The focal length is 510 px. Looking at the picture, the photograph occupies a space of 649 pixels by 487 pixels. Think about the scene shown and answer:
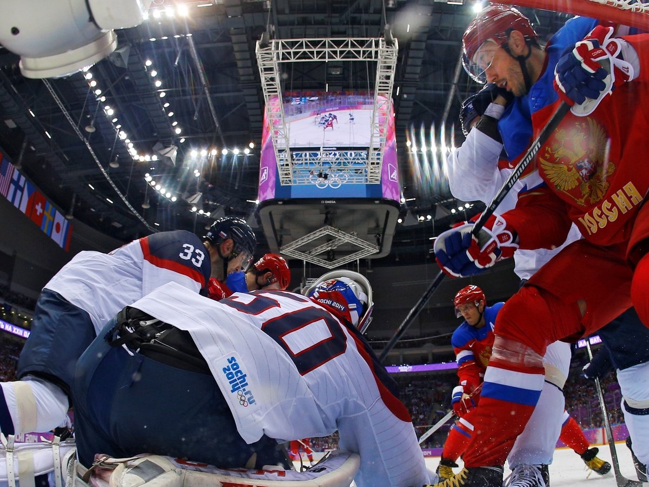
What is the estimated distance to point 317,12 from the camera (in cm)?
1092

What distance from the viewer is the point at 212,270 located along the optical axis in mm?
3351

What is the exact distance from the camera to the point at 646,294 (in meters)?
1.23

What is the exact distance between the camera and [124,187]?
692 inches

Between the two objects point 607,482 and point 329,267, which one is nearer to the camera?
point 607,482

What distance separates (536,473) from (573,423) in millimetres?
2493

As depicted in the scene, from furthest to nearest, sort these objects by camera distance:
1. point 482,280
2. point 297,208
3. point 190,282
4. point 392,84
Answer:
point 482,280 → point 297,208 → point 392,84 → point 190,282

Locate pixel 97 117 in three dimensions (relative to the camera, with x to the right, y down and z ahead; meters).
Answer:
(-5.99, -3.31, 13.46)

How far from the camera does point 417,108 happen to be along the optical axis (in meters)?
15.1

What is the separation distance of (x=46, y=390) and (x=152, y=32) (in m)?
10.4

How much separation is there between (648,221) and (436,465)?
4.47 metres

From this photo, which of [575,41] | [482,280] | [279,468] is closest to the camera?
[279,468]

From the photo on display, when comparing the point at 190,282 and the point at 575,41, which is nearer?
the point at 575,41

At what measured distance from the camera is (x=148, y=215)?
751 inches

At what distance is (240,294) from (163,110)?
13.0m

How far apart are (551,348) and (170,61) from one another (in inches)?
493

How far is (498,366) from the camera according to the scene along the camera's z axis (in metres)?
1.53

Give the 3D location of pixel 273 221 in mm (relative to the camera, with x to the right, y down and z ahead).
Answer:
(-1090, -485, 10993)

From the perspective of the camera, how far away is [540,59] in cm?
183

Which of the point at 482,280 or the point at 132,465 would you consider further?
the point at 482,280

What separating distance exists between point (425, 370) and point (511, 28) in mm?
20178

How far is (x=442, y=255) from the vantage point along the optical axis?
6.21ft

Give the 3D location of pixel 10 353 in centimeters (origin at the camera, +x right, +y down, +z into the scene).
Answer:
(-1051, 368, 1709)
